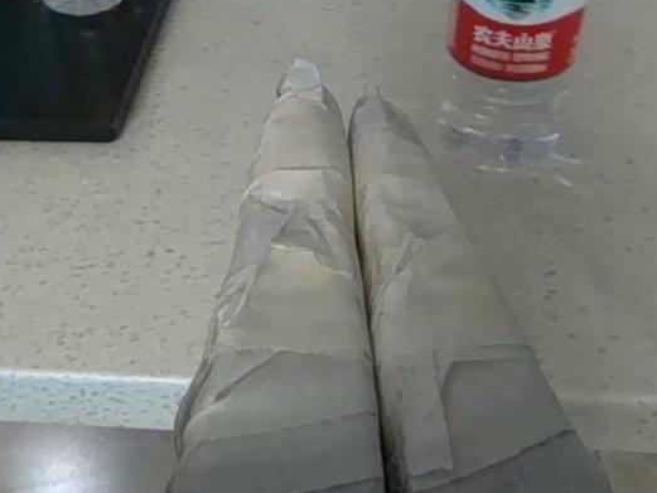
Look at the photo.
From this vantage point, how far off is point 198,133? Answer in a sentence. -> The depth is 443 millimetres.
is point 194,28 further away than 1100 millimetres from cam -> No.
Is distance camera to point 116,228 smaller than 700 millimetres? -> Yes.
